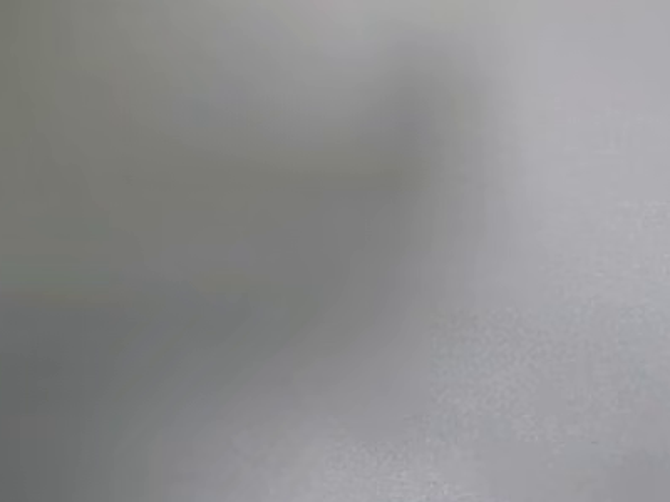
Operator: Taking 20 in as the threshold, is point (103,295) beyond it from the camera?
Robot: No.
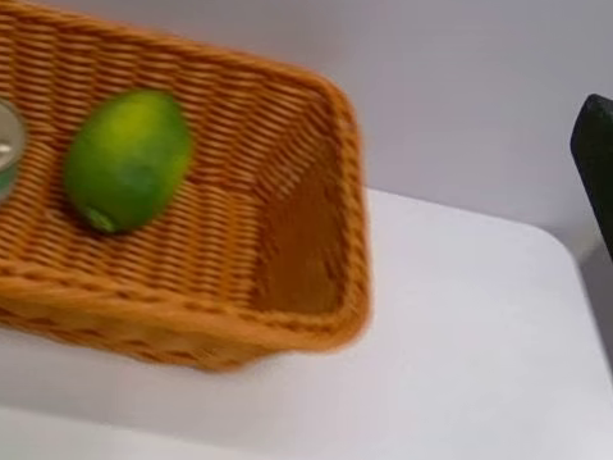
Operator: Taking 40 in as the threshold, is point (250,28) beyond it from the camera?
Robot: No.
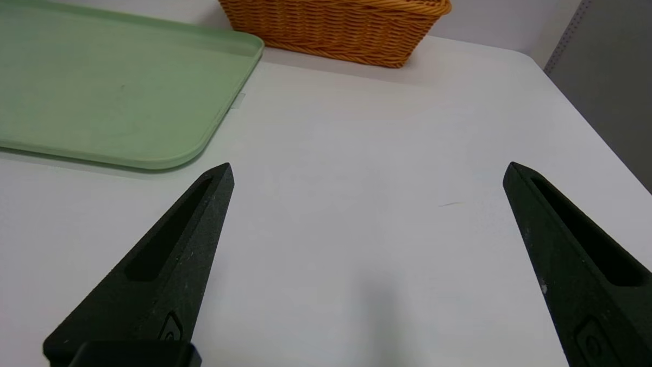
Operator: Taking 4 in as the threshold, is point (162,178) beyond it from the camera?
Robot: Yes.
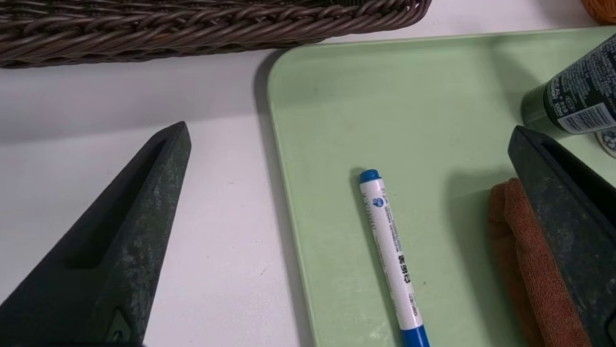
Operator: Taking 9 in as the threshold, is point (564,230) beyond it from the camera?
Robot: No.
